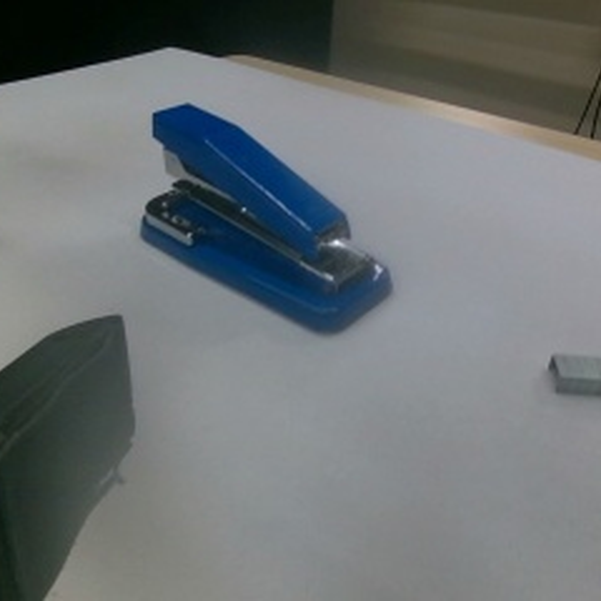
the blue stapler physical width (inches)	2.2
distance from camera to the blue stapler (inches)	9.9
